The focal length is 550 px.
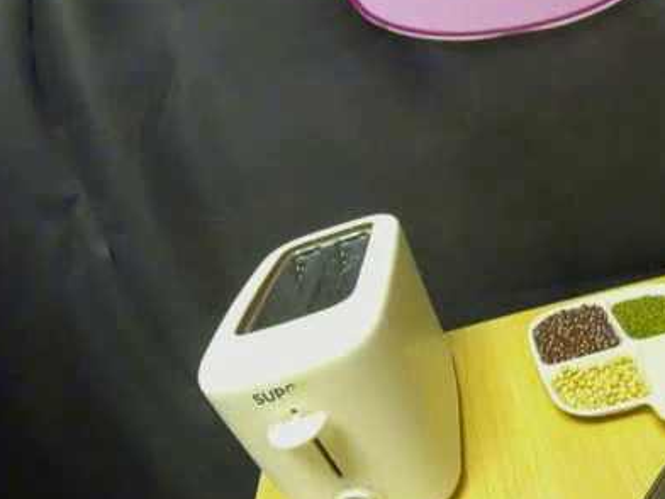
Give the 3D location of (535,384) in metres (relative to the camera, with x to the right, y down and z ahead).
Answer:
(0.152, 0.116, 0.377)

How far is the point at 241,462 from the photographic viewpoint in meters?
0.626

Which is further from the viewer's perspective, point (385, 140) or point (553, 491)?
point (385, 140)

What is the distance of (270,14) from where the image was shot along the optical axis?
0.442 m

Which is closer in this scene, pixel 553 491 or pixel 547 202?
pixel 553 491

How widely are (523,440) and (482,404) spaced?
5.7 cm

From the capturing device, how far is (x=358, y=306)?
11.50 inches

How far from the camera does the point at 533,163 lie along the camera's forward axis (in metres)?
0.452

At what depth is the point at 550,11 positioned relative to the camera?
39.0cm

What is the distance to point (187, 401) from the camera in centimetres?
60.9

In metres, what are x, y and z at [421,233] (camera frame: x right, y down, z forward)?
(0.082, -0.017, 0.503)

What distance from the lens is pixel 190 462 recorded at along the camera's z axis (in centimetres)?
62.3

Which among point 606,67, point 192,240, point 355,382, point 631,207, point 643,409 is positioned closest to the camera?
point 355,382

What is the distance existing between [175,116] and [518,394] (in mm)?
420

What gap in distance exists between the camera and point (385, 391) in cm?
27.3

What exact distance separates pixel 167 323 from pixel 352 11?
0.389 m

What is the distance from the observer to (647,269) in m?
0.466

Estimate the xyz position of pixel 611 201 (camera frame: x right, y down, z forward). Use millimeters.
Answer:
(247, -59, 449)

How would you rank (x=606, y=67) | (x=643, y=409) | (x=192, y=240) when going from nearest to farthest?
(x=643, y=409) → (x=606, y=67) → (x=192, y=240)

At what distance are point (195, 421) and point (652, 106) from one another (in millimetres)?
609

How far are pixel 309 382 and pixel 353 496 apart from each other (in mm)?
88

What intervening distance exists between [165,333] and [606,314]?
456 mm
